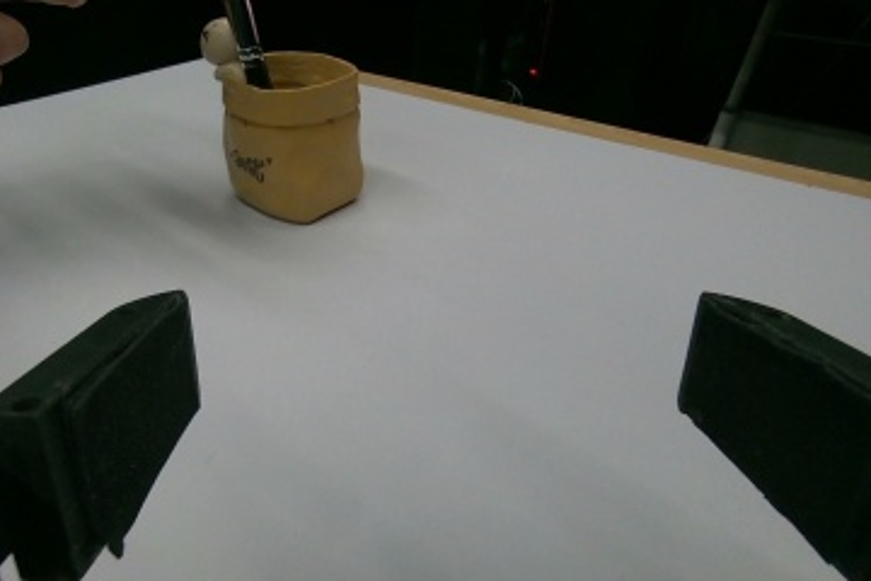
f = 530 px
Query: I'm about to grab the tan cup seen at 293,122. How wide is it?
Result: 7.6 cm
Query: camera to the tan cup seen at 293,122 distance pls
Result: Its depth is about 26.8 cm.
